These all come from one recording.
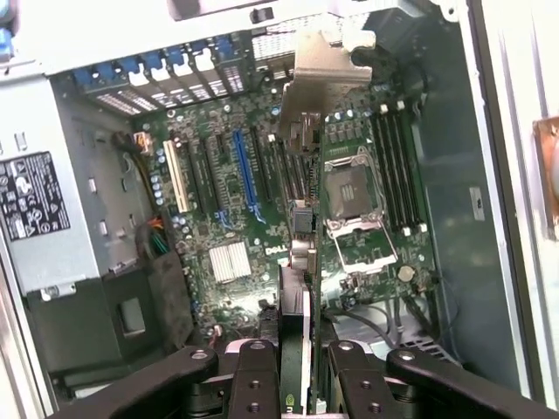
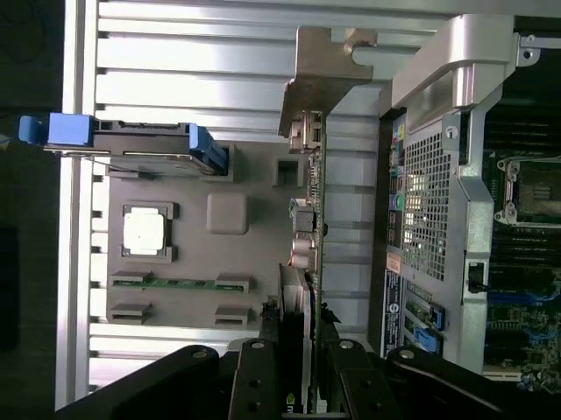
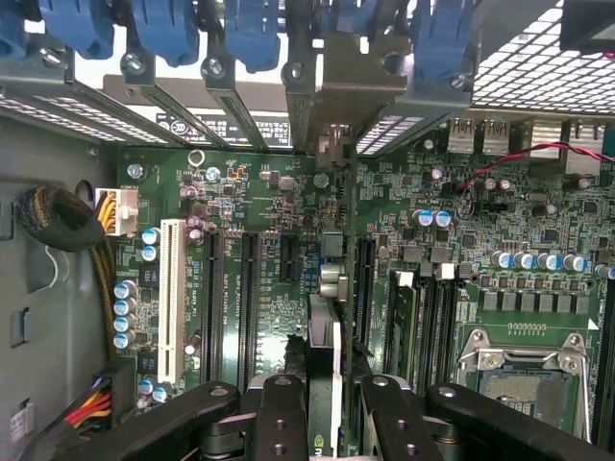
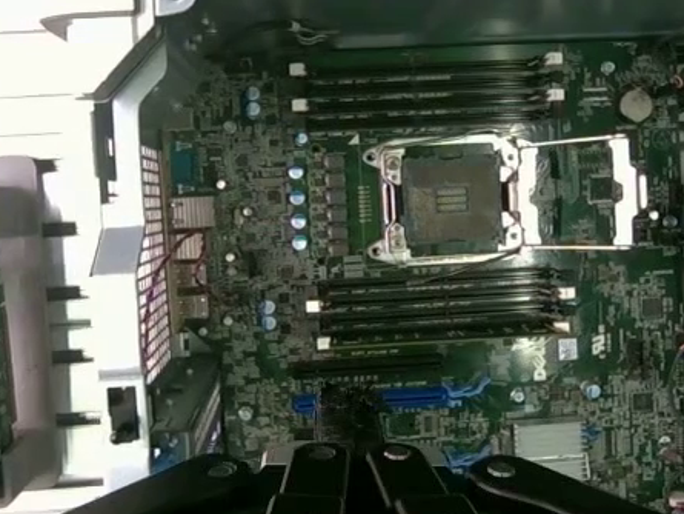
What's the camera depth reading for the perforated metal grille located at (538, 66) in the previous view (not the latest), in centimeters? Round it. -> Around 12 centimeters.
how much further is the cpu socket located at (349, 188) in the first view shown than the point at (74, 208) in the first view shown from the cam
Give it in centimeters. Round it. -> Around 14 centimeters.
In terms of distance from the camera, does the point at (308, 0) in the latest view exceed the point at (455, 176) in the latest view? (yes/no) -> No.
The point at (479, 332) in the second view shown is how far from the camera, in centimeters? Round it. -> Around 22 centimeters.
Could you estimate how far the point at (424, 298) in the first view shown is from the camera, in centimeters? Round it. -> Around 44 centimeters.
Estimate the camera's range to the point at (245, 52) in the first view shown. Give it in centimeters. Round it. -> Around 33 centimeters.
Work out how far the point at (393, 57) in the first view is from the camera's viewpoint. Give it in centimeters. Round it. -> Around 41 centimeters.
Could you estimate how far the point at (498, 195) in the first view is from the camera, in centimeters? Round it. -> Around 27 centimeters.
